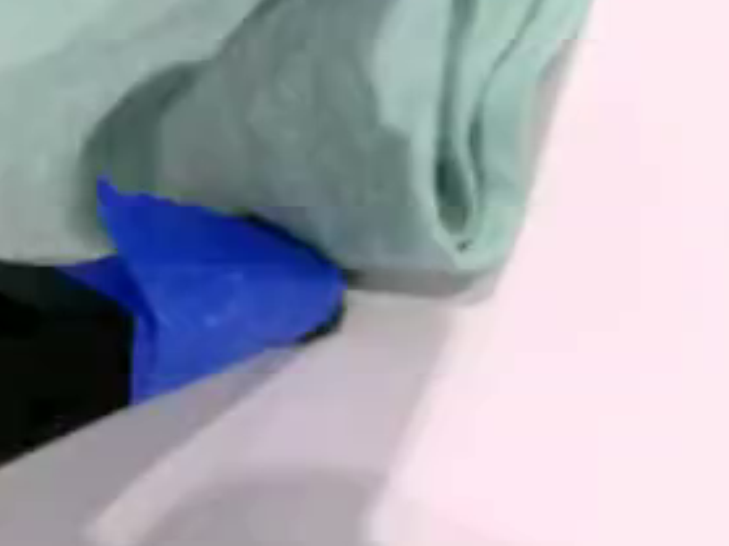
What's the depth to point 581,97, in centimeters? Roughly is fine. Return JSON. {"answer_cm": 14}
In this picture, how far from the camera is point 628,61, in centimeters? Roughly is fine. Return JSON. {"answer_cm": 14}
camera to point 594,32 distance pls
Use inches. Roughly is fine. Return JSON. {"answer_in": 6}
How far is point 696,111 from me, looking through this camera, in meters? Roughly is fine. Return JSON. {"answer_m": 0.13}
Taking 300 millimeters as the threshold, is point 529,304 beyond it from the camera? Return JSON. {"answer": false}
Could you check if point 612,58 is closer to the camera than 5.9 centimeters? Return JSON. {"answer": false}
